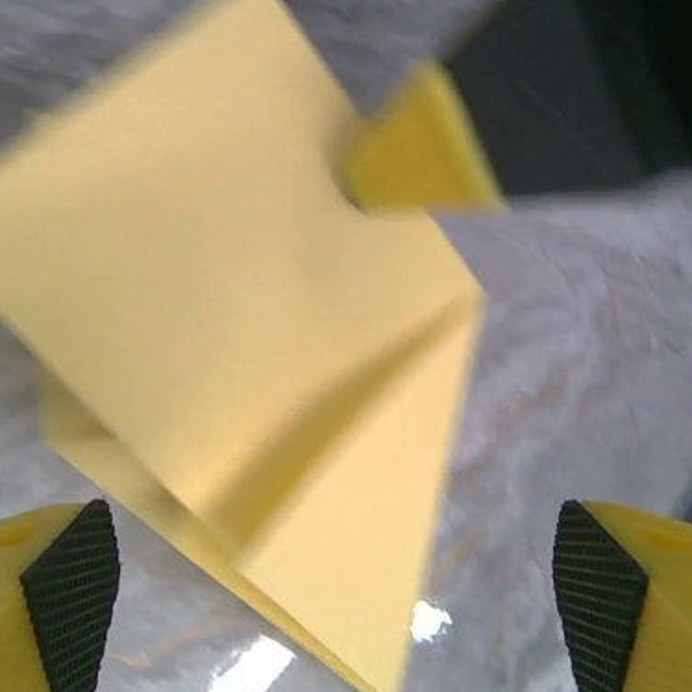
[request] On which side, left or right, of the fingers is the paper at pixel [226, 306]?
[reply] Left
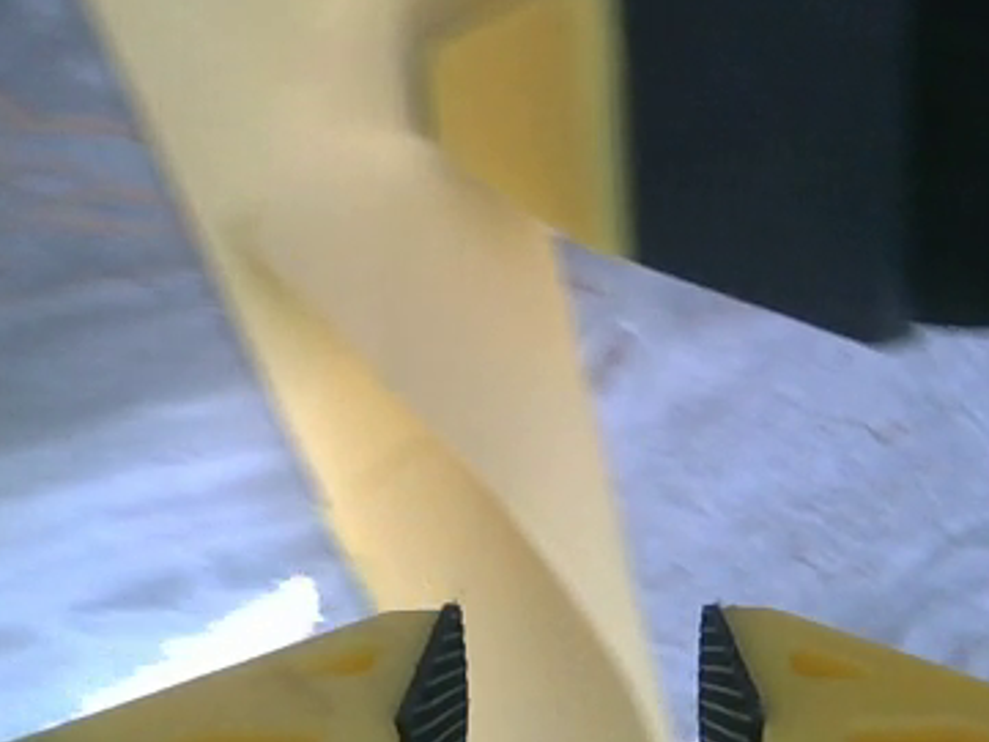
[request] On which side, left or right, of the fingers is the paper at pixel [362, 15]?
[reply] Left
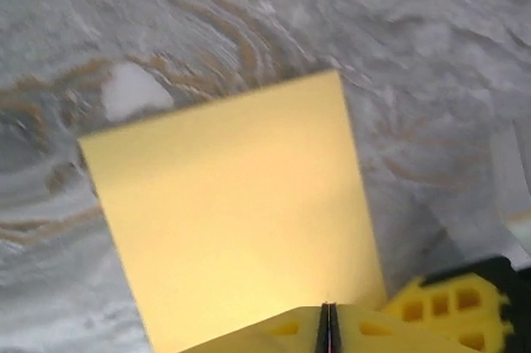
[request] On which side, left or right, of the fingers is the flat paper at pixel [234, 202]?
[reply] Left
